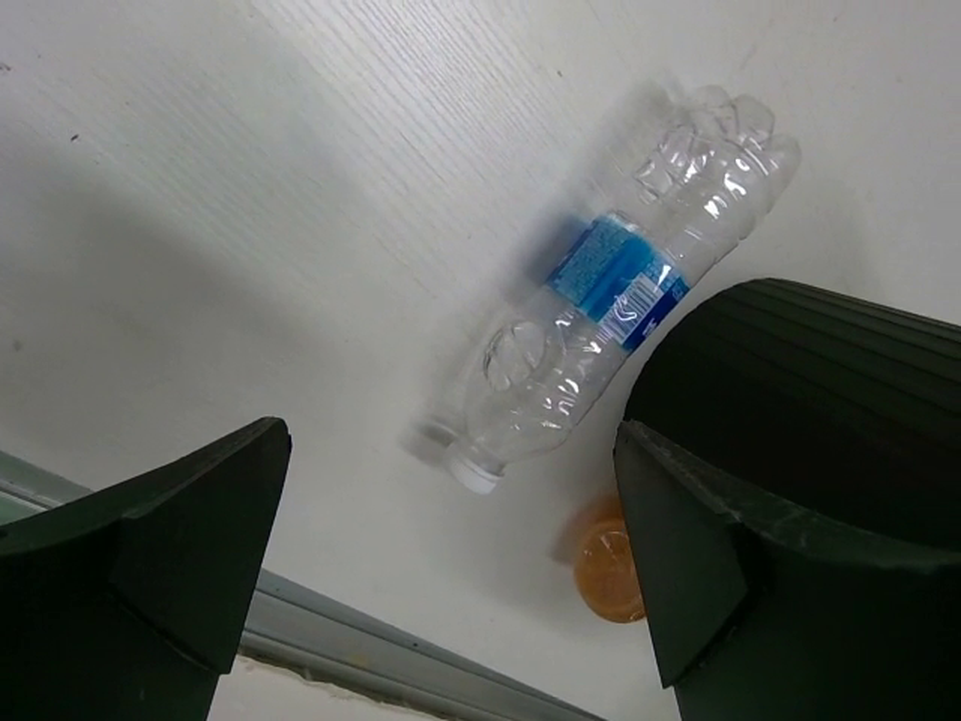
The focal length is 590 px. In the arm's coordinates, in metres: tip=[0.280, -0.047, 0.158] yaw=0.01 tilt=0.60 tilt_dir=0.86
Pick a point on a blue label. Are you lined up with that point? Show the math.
Blue label: pixel (616, 277)
Spot straight below the gripper: (328, 273)
Error right in the image ≈ 0.119 m
Error up in the image ≈ 0.000 m
Image right, in the arm's axes = (cos(yaw), sin(yaw)) = (cos(0.01), sin(0.01)) = (1.000, 0.010)
Image up, in the arm's axes = (-sin(yaw), cos(yaw)) = (-0.010, 1.000)
Move = error right × image right + error up × image up = 0.119 × (1.000, 0.010) + 0.000 × (-0.010, 1.000) = (0.119, 0.001) m
Target = tip + move = (0.280, -0.047) + (0.119, 0.001) = (0.399, -0.046) m
Length of the move = √(0.119² + 0.001²) = 0.119 m
Lined up (within 0.02 m)? 0.119 ≥ 0.02, so no
